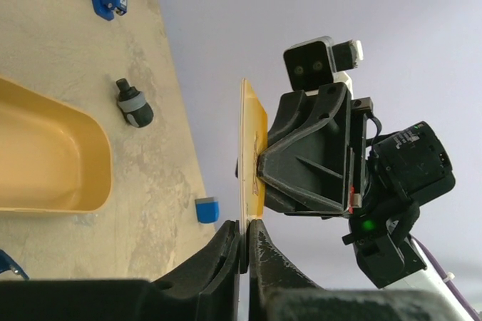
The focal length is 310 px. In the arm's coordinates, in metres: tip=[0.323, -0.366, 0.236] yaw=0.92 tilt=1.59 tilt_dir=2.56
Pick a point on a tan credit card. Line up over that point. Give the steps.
Tan credit card: at (253, 115)
Going straight down, the gripper lands: left of the image
Error right in the image ≈ -0.031 m, ignoring height (the point only appears right of the landing spot because of the viewpoint)
Error up in the image ≈ 0.043 m
Image right, in the arm's axes = (cos(yaw), sin(yaw)) = (cos(0.92), sin(0.92)) = (0.606, 0.796)
Image up, in the arm's axes = (-sin(yaw), cos(yaw)) = (-0.796, 0.606)
Move = error right × image right + error up × image up = -0.031 × (0.606, 0.796) + 0.043 × (-0.796, 0.606) = (-0.053, 0.001) m
New position = tip + move = (0.323, -0.366) + (-0.053, 0.001) = (0.270, -0.365) m
Distance to move = √((-0.053)² + 0.001²) = 0.053 m
Already lined up (within 0.02 m)? 0.053 ≥ 0.02, so no
